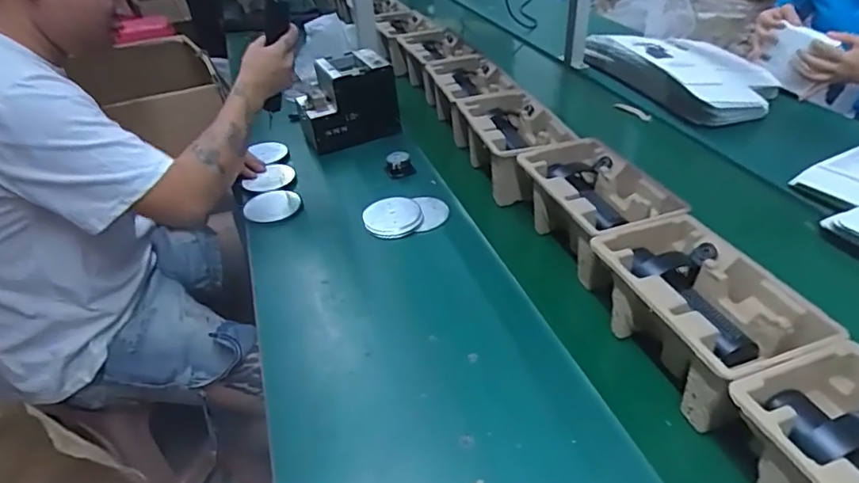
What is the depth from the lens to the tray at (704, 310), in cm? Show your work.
Opposite edges: (590, 241), (736, 414)
Real size parallel to the image plane ≈ 25.7 cm
Size in pixels = √((736 - 590)² + (414 - 241)²) = 226 px
Focal length ≈ 530 px
Distance = focal length × real size / size in pixels = 530 × 25.7 / 226 = 60.3 cm
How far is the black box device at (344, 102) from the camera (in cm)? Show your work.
Opposite edges: (298, 112), (396, 88)
Real size parallel to the image plane ≈ 20.9 cm
Size in pixels = √((396 - 298)² + (112 - 88)²) = 101 px
Distance = focal length × real size / size in pixels = 530 × 20.9 / 101 = 109.7 cm
